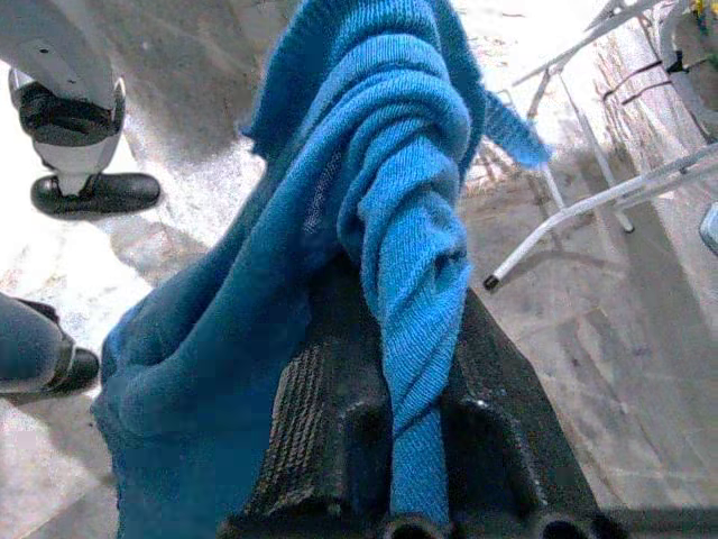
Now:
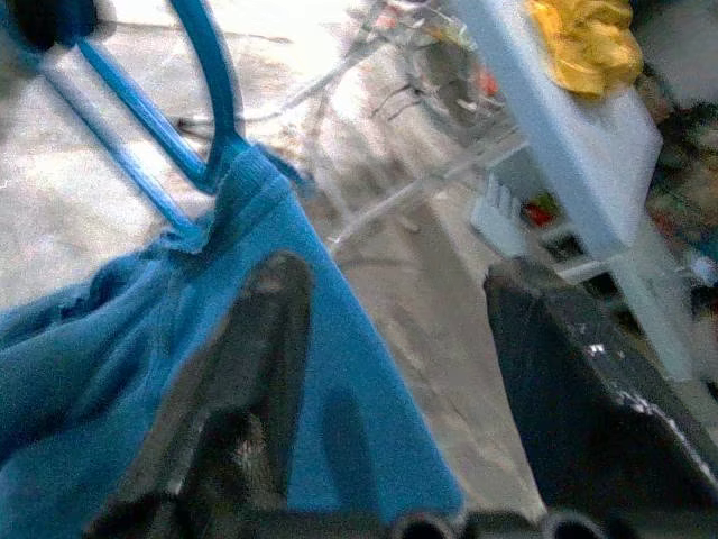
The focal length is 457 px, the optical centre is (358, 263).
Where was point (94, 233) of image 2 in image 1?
hidden
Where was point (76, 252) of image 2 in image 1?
hidden
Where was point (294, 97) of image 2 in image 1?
[524, 72]
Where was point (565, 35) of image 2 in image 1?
out of view
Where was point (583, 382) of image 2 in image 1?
on the gripper
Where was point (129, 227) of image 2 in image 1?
hidden
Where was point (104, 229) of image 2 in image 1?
hidden
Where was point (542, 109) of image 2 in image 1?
out of view
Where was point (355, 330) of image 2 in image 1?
moved
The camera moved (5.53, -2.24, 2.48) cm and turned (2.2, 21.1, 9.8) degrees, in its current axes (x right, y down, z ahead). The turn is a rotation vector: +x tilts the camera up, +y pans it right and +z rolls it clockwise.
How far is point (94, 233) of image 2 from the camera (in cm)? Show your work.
In image 1: hidden, so can't triangulate
Depth by eye ~ 85.6 cm
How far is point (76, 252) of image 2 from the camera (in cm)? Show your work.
In image 1: hidden, so can't triangulate
Depth by eye ~ 82.8 cm
